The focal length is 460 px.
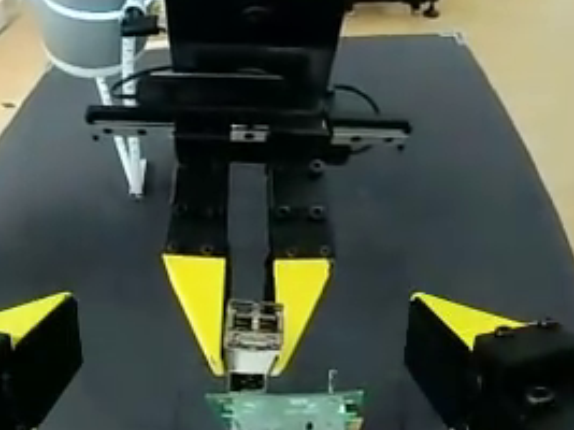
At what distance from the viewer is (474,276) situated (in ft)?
1.225

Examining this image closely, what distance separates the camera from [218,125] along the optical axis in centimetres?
17.9

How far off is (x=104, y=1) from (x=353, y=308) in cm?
30.5

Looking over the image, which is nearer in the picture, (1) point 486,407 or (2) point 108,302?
(1) point 486,407

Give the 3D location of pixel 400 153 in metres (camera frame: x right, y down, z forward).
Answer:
(0.124, -0.064, 0.478)

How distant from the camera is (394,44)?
24.56 inches

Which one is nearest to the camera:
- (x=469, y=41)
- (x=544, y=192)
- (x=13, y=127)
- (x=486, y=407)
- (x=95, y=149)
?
(x=486, y=407)

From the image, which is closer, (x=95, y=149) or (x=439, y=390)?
(x=439, y=390)

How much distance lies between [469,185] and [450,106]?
0.134 meters

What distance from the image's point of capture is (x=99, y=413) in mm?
311

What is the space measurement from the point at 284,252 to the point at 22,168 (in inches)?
19.03

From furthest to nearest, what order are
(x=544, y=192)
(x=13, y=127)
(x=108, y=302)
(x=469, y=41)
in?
(x=469, y=41) → (x=13, y=127) → (x=544, y=192) → (x=108, y=302)

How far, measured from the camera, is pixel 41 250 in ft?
1.371

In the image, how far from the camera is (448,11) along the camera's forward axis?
2.243m

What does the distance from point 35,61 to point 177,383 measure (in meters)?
2.645

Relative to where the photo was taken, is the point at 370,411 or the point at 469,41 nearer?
the point at 370,411

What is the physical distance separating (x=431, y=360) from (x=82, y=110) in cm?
59.3

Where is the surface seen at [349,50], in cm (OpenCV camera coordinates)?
(9.2, -23.5, 62.0)

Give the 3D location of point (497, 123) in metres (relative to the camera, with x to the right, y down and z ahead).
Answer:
(0.256, -0.102, 0.499)

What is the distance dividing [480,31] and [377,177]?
2.076 metres

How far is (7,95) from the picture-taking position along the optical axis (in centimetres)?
209.3

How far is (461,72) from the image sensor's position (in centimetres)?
57.4

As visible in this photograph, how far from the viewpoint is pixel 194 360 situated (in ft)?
1.125
